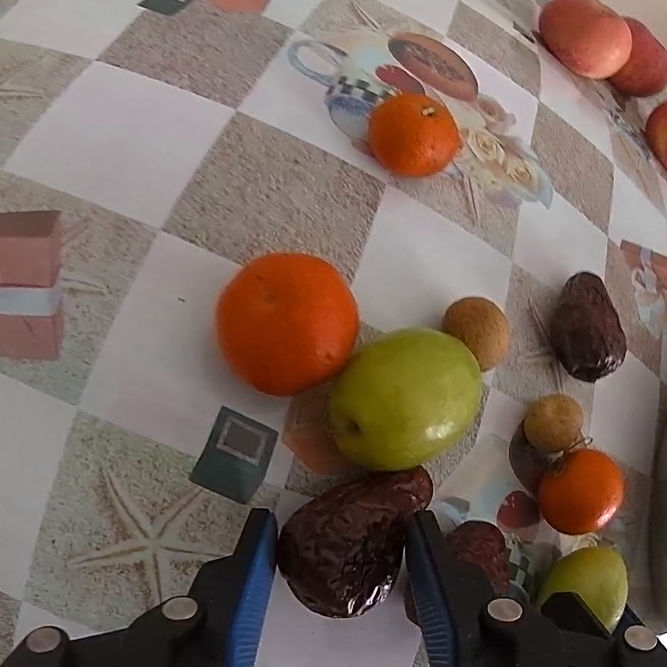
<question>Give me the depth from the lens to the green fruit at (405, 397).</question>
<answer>approximately 119 millimeters</answer>
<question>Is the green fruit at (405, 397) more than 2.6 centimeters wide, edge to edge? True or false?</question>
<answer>true</answer>
